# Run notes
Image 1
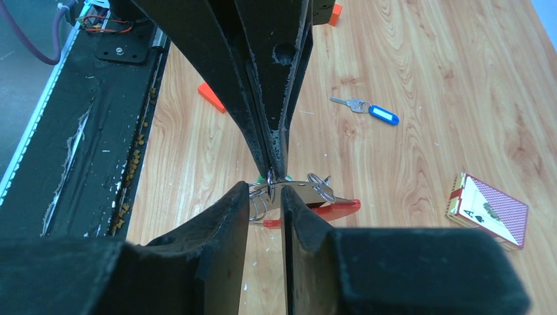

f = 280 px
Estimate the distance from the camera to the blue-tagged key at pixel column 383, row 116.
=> 0.418 m.
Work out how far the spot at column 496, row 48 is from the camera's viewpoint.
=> 0.522 m.
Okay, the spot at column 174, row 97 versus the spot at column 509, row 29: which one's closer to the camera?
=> The spot at column 174, row 97.
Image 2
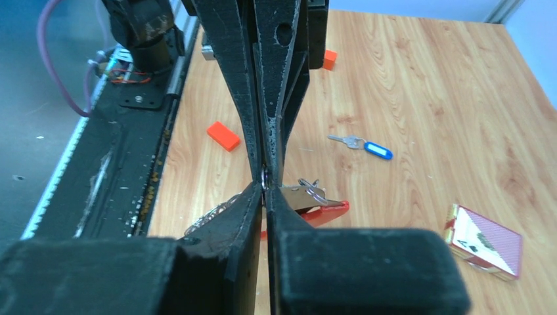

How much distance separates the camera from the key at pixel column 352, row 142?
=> 0.464 m.
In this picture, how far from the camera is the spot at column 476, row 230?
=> 0.381 m.
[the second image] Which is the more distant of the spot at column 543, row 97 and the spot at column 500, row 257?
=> The spot at column 543, row 97.
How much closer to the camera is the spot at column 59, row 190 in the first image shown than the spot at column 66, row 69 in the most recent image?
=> 0.165 m.
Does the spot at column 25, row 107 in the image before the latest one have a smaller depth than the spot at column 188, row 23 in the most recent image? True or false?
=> True.
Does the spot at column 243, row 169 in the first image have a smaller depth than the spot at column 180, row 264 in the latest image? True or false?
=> False.
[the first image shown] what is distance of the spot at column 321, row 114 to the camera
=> 0.415 m.
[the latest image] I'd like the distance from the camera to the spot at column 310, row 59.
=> 0.173 m.
